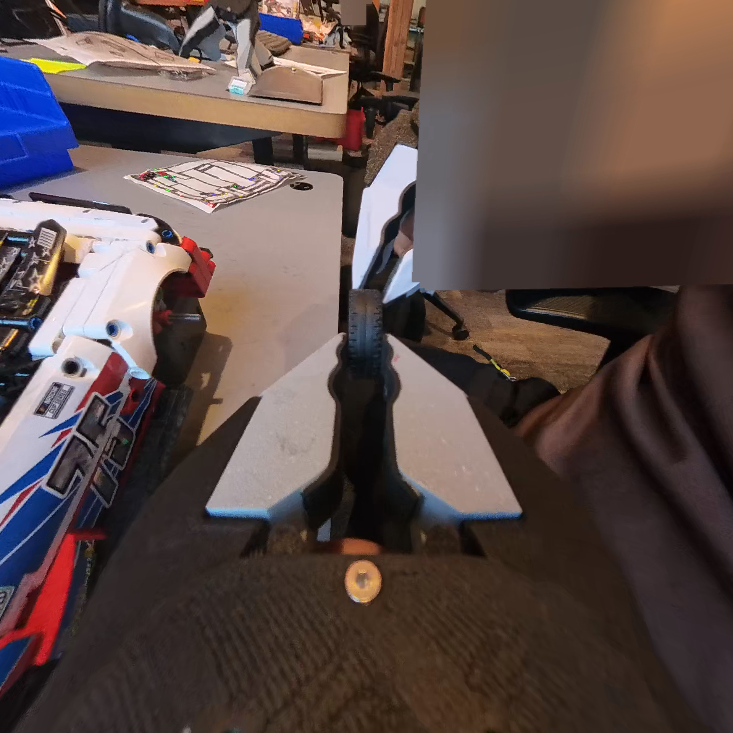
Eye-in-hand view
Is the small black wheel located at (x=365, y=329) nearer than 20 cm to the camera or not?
Yep

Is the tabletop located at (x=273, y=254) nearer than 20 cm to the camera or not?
Nope

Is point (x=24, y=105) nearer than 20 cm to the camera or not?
Nope

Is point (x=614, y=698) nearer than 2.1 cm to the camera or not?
Nope

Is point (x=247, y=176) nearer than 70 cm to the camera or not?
Yep

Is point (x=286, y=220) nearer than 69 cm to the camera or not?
Yep

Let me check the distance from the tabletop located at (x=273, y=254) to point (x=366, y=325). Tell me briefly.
About 24.8 cm.

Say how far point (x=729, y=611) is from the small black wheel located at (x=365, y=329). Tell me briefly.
The distance is about 17.9 cm.

